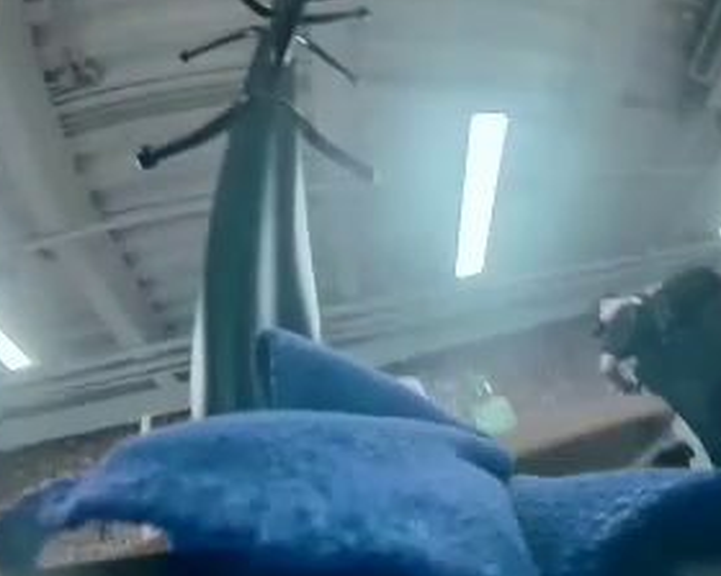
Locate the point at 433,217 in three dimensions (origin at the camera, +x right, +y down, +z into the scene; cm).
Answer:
(55.7, -56.3, 303.0)

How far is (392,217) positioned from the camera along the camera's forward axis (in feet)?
9.776

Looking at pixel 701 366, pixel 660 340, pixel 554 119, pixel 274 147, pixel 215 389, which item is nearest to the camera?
pixel 215 389

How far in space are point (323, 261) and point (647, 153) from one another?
3019 mm

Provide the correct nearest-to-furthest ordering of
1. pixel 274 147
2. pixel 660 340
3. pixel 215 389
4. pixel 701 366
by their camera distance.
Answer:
pixel 215 389, pixel 274 147, pixel 701 366, pixel 660 340

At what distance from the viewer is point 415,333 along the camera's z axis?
3406mm

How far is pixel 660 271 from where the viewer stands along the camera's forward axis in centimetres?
344.2

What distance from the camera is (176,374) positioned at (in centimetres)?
322.9

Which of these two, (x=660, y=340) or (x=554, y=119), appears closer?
(x=660, y=340)

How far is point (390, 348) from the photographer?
333.1 cm

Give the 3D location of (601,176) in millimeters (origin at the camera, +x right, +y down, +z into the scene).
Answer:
(2041, -1038, 2900)

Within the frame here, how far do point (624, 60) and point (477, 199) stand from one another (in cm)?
134.8

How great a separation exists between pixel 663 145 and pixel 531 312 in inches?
81.29

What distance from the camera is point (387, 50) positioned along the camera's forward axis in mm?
2076

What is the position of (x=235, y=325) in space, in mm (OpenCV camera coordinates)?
(-51, 15, 164)

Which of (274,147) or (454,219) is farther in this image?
(454,219)

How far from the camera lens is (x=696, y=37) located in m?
1.933

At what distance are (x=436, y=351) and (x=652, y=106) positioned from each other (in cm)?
282.4

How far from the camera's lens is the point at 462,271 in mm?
2639

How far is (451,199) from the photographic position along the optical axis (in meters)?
2.927

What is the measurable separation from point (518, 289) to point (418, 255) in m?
0.948

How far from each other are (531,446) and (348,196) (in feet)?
7.657

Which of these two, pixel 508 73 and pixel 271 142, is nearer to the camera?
pixel 271 142
